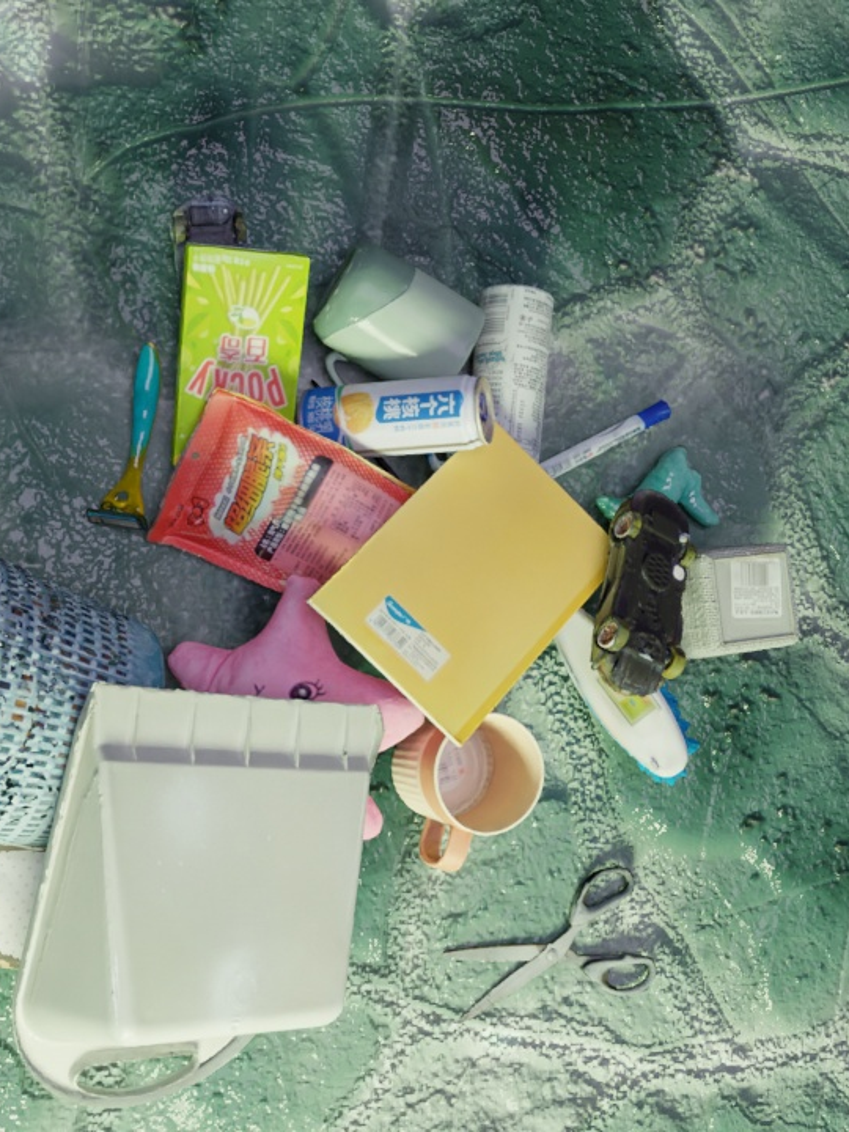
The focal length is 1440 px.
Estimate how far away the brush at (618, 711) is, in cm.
108.6
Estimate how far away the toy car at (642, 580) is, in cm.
104.8
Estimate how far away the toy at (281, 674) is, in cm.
101.6
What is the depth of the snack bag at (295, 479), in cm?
103.3
